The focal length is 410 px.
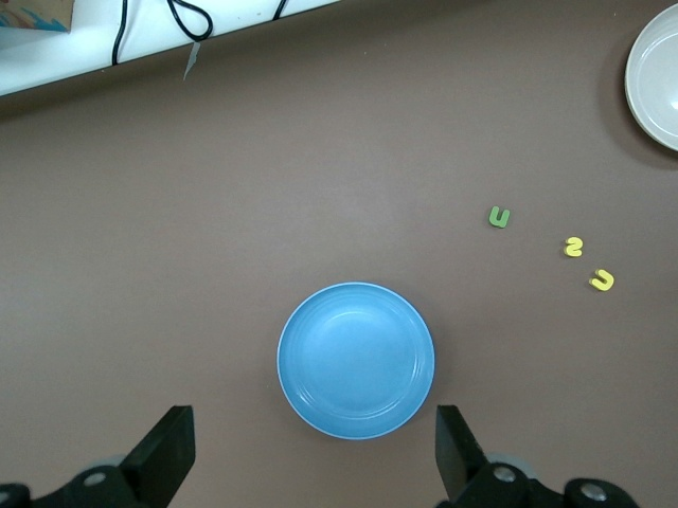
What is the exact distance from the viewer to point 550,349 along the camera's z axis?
20.80 inches

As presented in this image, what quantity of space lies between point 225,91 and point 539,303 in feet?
1.653

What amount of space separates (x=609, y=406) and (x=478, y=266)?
0.809ft

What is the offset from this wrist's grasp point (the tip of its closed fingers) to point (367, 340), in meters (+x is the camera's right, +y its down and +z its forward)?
(0.042, 0.044, 0.368)

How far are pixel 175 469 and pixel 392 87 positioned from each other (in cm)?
52.2

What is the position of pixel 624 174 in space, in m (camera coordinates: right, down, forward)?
(0.366, -0.110, 0.528)

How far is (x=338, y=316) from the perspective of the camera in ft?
1.753

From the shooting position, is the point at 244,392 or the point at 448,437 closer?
the point at 448,437

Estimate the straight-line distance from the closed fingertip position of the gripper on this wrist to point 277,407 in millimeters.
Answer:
409

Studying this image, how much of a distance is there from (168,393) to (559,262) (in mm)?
545

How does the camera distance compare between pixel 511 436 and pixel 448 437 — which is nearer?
pixel 448 437

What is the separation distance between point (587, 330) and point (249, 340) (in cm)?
44.1

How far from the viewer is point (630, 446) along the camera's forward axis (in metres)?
0.521

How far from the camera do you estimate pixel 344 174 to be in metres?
0.544

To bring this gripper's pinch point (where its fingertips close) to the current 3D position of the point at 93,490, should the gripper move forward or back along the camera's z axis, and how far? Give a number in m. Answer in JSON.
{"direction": "back", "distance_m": 0.066}

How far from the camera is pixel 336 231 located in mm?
543

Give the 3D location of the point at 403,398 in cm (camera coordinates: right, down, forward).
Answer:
(7.8, 17.9, 52.4)

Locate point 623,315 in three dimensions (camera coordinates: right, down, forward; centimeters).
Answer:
(36.3, 7.4, 52.5)

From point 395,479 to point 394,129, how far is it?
1.511ft

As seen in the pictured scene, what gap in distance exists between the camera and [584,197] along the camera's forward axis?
530 mm

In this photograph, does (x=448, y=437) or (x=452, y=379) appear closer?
(x=448, y=437)

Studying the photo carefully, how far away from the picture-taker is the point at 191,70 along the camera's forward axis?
55.7cm

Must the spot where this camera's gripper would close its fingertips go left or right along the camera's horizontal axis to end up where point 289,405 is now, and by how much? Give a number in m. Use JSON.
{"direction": "left", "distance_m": 0.059}

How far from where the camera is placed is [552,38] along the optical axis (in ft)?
1.759

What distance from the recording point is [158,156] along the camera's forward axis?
556mm
